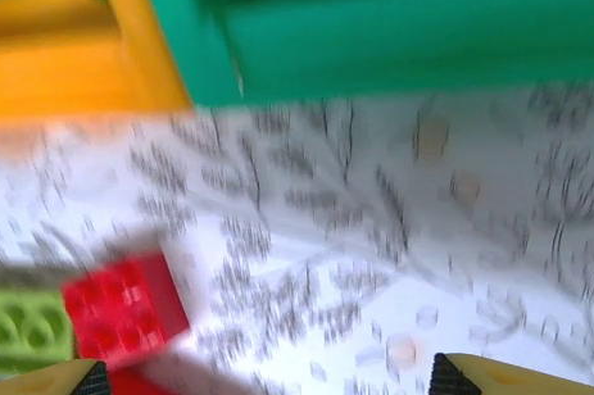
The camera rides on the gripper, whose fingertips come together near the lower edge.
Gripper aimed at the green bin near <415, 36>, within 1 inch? nope
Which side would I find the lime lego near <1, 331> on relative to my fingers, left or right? left
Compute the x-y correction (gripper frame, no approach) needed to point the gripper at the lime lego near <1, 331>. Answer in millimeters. To center the lime lego near <1, 331> on the tool axis, the gripper moves 101 millimeters left and 58 millimeters down.
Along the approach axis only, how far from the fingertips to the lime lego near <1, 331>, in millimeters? Around 81 millimeters to go.
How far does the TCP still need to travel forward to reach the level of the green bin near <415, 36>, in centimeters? About 6 centimeters, forward only.
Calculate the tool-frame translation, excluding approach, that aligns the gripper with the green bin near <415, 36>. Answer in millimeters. Move the gripper 36 millimeters right and 54 millimeters up.
